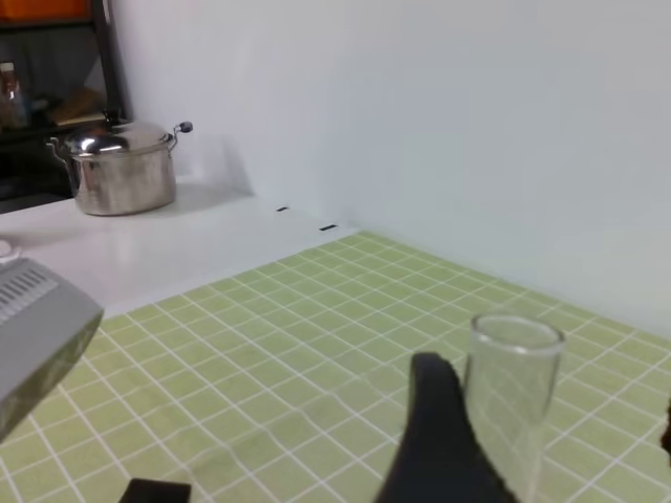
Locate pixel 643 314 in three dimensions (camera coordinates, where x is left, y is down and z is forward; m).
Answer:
(-0.358, 0.051, 0.723)

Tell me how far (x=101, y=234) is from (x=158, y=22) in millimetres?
596

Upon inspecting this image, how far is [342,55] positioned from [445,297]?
16.83 inches

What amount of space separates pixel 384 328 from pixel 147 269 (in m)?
0.418

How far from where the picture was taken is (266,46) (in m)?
1.148

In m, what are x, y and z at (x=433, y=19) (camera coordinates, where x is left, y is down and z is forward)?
(-0.141, -0.324, 0.831)

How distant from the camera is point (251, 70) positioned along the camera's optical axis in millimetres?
1214

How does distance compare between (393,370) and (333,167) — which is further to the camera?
(333,167)

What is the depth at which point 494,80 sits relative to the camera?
78.5 centimetres

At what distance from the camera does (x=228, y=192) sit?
4.463 feet

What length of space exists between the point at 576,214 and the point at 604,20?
0.697 feet

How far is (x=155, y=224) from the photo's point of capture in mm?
1179

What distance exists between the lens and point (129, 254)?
41.14 inches

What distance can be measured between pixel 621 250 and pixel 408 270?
0.919 ft

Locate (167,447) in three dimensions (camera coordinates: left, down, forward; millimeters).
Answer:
(139, 157, 566)

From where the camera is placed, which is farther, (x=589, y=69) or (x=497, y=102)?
(x=497, y=102)

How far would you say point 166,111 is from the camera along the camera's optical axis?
1.575 meters

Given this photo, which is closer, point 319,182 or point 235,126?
point 319,182

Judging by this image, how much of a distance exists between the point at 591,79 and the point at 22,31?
4.820 feet

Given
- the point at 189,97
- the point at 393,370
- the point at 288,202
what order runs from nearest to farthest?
the point at 393,370 < the point at 288,202 < the point at 189,97

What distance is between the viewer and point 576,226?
29.79 inches

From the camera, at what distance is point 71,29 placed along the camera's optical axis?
5.709ft

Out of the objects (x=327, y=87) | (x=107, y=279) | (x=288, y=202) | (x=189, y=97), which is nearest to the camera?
(x=107, y=279)
